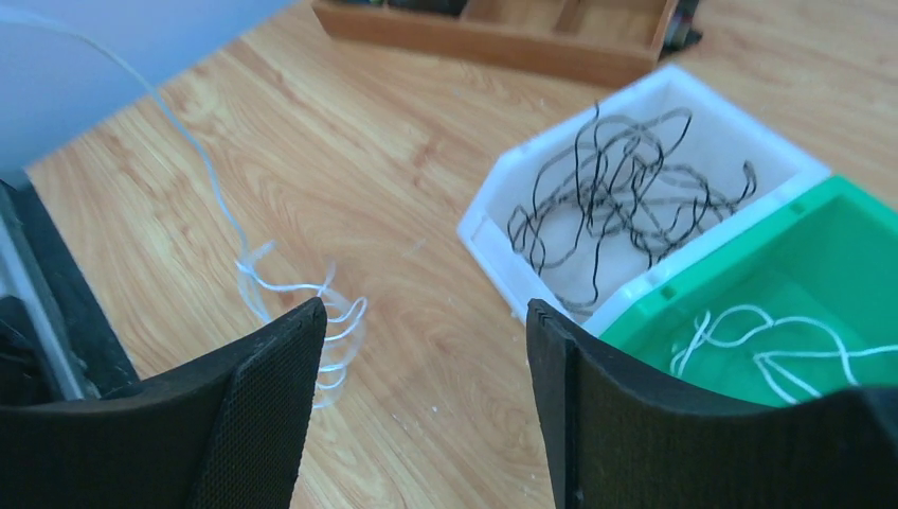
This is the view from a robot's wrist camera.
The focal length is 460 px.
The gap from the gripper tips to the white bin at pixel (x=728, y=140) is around 24.6 centimetres.
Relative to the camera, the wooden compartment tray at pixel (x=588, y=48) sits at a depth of 38.0 centimetres.
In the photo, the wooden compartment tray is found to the right of the gripper.
